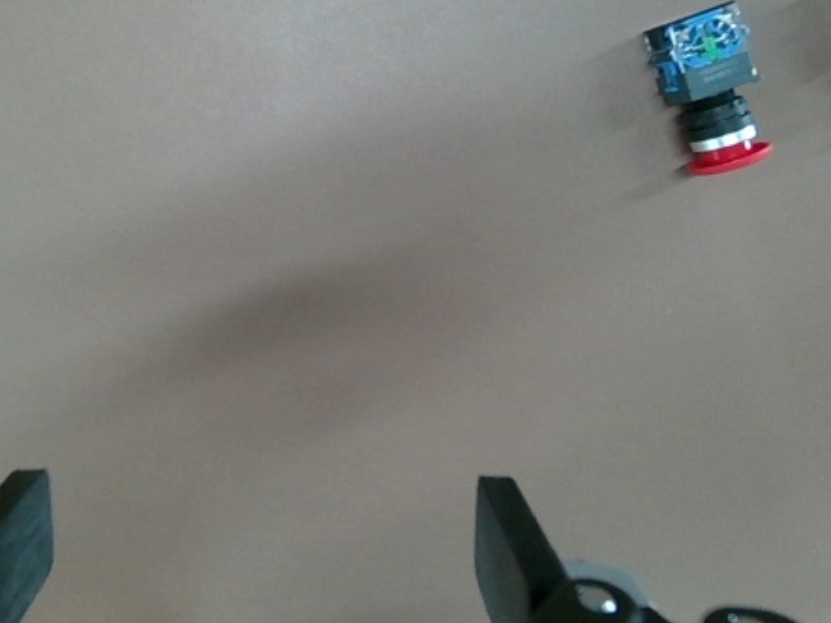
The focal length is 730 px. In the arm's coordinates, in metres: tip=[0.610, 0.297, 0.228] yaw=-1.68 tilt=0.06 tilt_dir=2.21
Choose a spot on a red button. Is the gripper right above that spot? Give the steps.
Red button: pixel (711, 85)
Spot straight below the gripper: (311, 274)
Error right in the image: about 0.193 m
Error up in the image: about 0.098 m
Image right, in the arm's axes = (cos(yaw), sin(yaw)) = (cos(-1.68), sin(-1.68)) = (-0.109, -0.994)
Image up, in the arm's axes = (-sin(yaw), cos(yaw)) = (0.994, -0.109)
Move = error right * image right + error up * image up = 0.193 * (-0.109, -0.994) + 0.098 * (0.994, -0.109) = (0.076, -0.203) m
Target = tip + move = (0.610, 0.297) + (0.076, -0.203) = (0.686, 0.094) m
Length of the move = sqrt(0.076^2 + (-0.203)^2) = 0.217 m
Lined up (within 0.02 m)? 0.217 >= 0.02, so no
